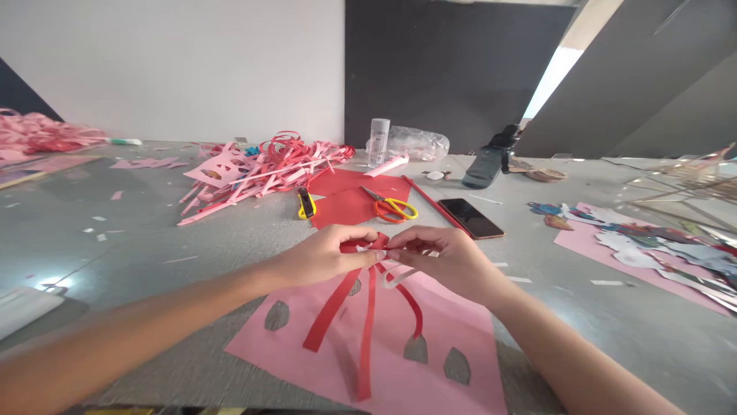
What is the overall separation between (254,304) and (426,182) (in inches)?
22.77

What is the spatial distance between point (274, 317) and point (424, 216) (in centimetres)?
36.6

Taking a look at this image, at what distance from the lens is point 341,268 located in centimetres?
18.6

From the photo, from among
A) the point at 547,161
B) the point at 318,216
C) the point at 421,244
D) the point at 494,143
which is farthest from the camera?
the point at 547,161

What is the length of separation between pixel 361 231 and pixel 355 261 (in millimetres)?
51

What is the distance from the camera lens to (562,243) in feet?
1.270

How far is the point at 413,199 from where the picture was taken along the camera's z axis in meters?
0.501

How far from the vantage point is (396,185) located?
55.3cm

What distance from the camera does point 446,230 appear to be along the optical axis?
0.201 meters

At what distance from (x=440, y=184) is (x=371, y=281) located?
0.498 metres

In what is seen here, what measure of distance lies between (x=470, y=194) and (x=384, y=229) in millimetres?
335

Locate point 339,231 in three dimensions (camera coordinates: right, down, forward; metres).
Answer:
(-0.033, 0.038, 0.217)

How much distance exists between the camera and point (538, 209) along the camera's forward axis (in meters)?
0.492

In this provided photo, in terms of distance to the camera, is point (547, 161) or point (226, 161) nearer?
point (226, 161)

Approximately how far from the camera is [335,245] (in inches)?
8.00

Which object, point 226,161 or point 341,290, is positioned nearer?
point 341,290

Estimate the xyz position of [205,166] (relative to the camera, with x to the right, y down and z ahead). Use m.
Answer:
(-0.459, -0.157, 0.515)

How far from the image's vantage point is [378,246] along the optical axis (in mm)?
232

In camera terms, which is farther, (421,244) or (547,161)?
(547,161)

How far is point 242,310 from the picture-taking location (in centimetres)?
24.6

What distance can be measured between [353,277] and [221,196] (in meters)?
0.471

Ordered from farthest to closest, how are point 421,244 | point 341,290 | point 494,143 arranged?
point 494,143 > point 421,244 > point 341,290

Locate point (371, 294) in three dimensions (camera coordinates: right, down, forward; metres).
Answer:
(0.005, 0.131, 0.208)
